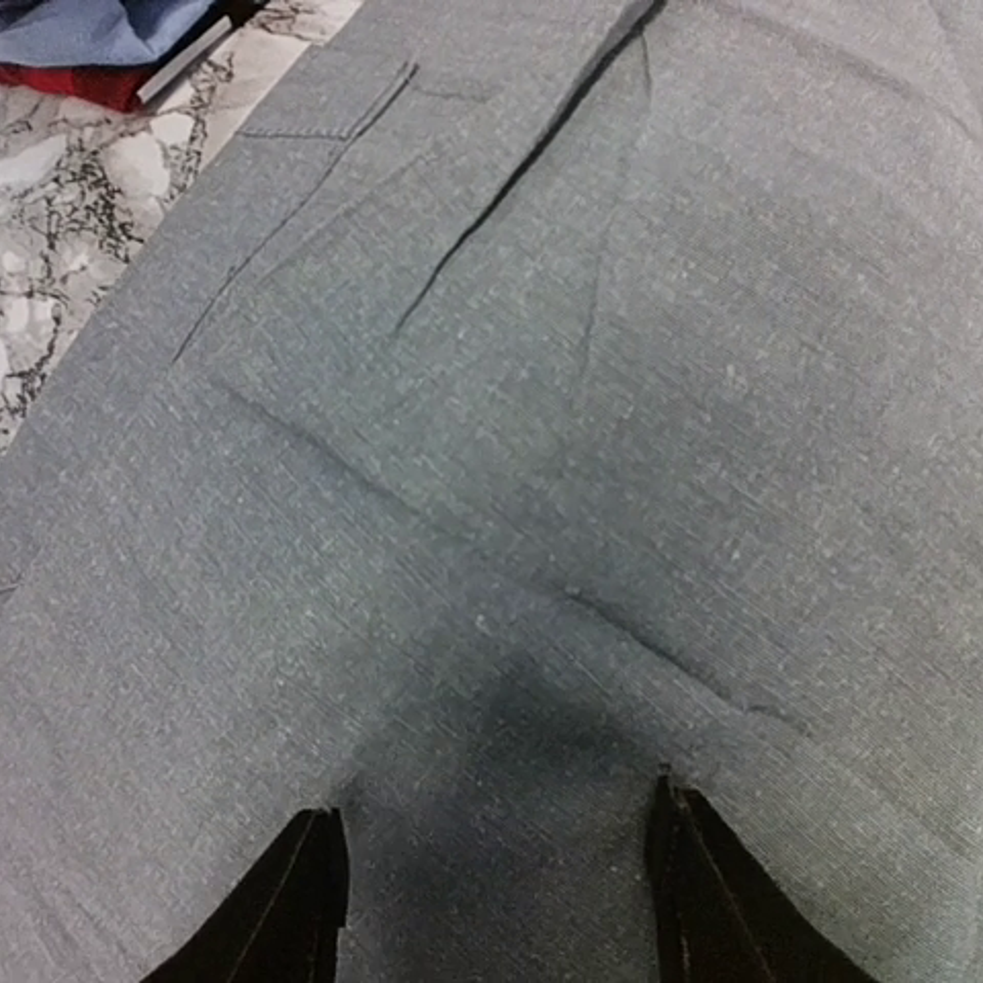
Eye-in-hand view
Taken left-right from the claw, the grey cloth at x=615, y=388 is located 2.0 cm to the right.
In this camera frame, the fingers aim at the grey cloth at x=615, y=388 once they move up.
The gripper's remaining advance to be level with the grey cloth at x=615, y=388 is 4.6 cm.
